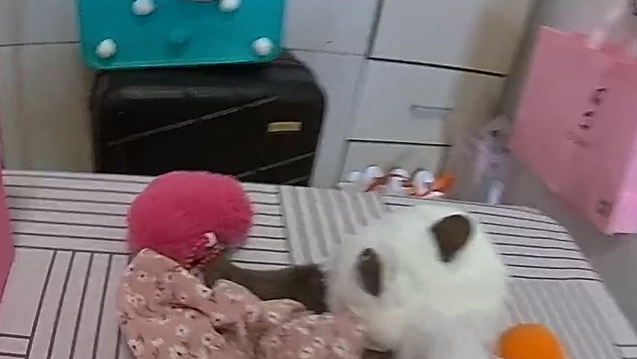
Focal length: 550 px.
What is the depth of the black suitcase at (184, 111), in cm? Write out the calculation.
True span ≈ 35.6 cm
Opposite edges: (90, 105), (324, 120)
Span in the image = √((324 − 90)² + (120 − 105)²) = 234 px
Distance = focal length × true span ÷ span in the image = 550 × 35.6 ÷ 234 = 83.7 cm
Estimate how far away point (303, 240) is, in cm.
31.4
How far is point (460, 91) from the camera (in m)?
1.097
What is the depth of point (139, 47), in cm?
73.2
